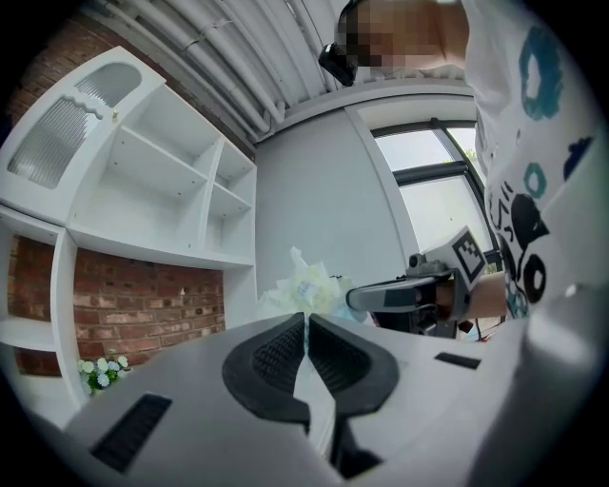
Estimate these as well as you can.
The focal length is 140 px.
camera to the spot at 401,221 distance pls
Use a full sentence.
Relative to the camera, the spot at 401,221 sits at a depth of 76.4 centimetres.
Which one is less deep in the scene, the spot at 219,170 or the spot at 273,194? Use a full sentence.
Measured from the camera, the closer of the spot at 219,170 and the spot at 273,194 is the spot at 219,170.
How far is the spot at 391,222 from where the picture was taken? Use a full sentence.
The spot at 391,222 sits 79.3 centimetres from the camera.
The spot at 426,321 and the spot at 390,195: which of them is farther from the lens? Use a full sentence.
Of the spot at 426,321 and the spot at 390,195, the camera is farther from the spot at 390,195.
